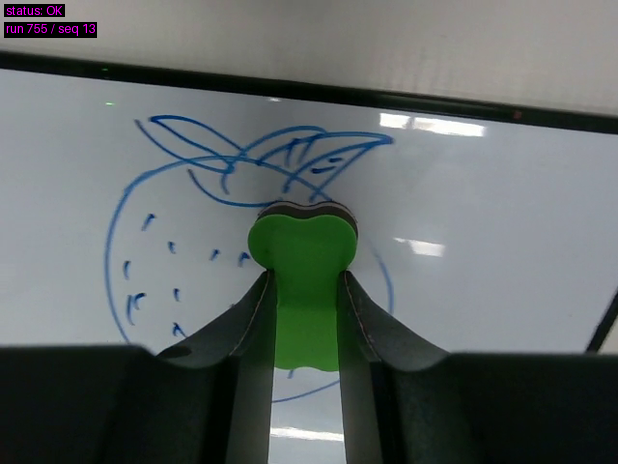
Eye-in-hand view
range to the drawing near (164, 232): 16.5 centimeters
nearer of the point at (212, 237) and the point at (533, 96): the point at (533, 96)
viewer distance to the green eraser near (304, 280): 14.8 centimeters
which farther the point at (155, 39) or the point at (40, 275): the point at (40, 275)
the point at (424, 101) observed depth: 13.8 centimeters
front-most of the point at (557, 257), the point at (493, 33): the point at (493, 33)
